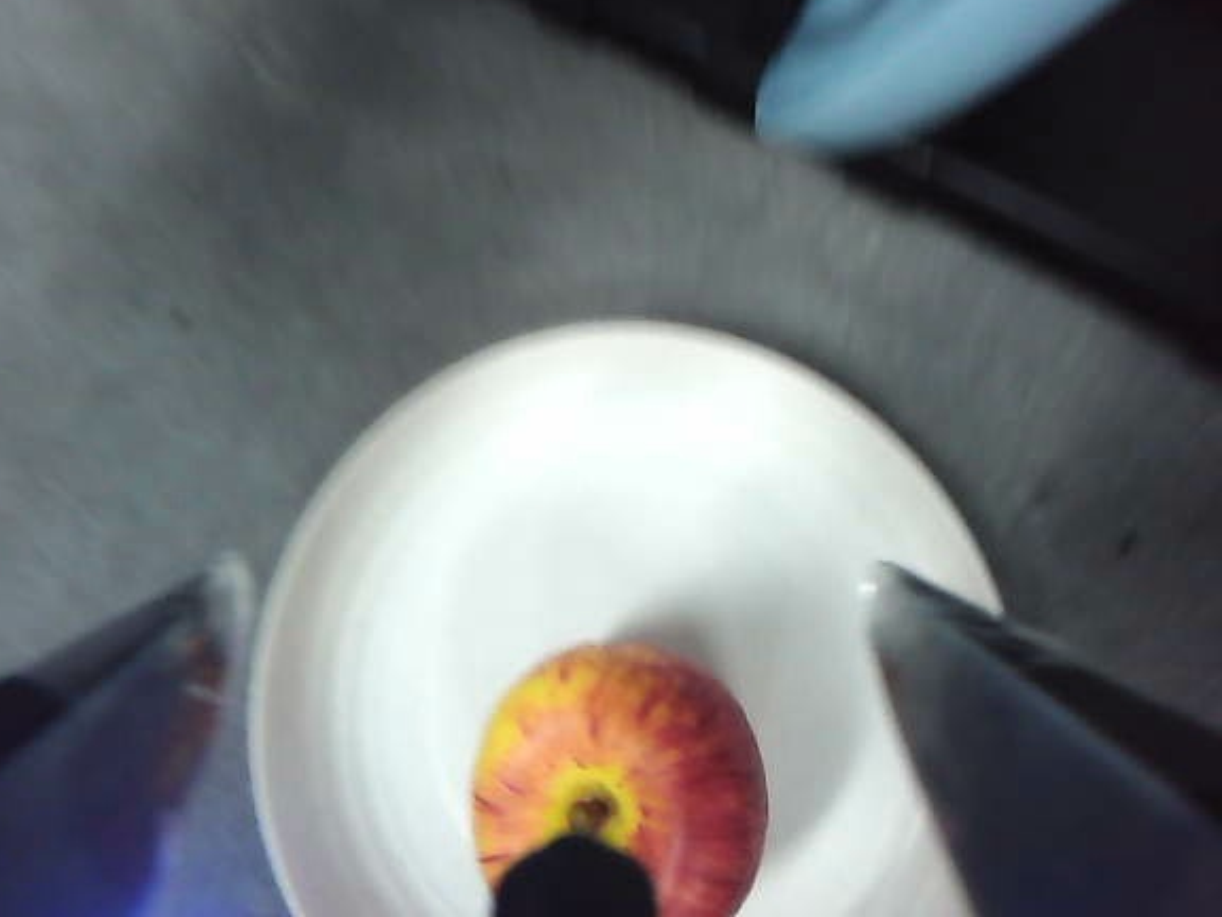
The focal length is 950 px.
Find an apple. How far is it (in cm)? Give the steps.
Pixel: (620, 746)
Opposite edges: (479, 752), (766, 798)
Span in the image = √((766 − 479)² + (798 − 752)²) = 291 px
Actual span ≈ 6.3 cm
Depth = focal length × actual span ÷ span in the image = 950 × 6.3 ÷ 291 = 20.6 cm
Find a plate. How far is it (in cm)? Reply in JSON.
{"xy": [662, 482], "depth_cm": 28.2}
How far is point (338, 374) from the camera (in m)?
0.317
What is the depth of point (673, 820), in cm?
19.7
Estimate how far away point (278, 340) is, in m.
0.324
